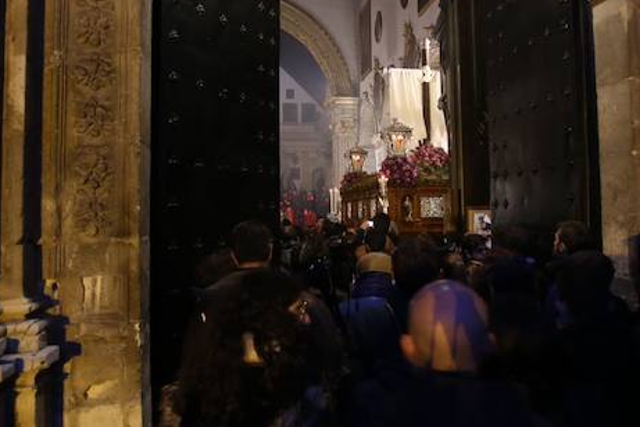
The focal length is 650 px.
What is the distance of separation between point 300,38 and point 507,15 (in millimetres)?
17004

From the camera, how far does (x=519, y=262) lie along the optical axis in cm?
326

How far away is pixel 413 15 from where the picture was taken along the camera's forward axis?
1616 centimetres

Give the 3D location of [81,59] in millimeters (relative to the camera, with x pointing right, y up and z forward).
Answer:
(-1241, 819, 3562)

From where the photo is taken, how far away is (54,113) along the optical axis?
3.52 m

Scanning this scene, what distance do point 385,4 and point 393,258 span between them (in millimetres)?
16869

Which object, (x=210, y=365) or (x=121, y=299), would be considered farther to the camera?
(x=121, y=299)

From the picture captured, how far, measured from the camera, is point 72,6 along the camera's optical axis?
357cm

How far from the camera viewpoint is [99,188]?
354cm

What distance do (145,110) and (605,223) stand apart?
11.5ft

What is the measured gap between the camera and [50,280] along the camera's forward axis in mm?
3506

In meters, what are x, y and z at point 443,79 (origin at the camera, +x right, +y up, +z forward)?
(2.45, 2.63, 12.44)

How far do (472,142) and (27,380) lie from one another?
9.22 metres

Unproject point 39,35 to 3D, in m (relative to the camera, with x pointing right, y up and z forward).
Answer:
(-1.44, 0.93, 3.52)

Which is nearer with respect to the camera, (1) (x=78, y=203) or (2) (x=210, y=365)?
(2) (x=210, y=365)

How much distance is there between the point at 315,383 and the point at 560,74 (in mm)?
4392

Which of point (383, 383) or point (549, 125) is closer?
point (383, 383)

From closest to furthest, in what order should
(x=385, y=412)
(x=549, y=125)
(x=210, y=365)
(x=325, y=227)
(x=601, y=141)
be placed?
(x=385, y=412) < (x=210, y=365) < (x=601, y=141) < (x=549, y=125) < (x=325, y=227)

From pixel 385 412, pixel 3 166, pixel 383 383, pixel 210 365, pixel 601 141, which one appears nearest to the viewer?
pixel 385 412

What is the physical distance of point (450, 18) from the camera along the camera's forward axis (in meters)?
11.6

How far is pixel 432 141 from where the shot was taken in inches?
576

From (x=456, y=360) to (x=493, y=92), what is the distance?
6.08 m

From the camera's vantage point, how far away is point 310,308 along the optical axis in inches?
112
